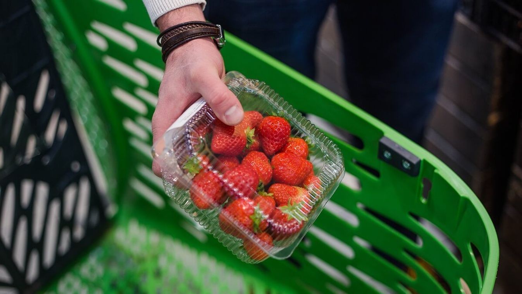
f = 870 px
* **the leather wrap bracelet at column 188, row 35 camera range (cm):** 87.5
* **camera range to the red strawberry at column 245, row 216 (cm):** 81.4
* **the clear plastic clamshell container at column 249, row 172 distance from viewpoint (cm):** 82.2
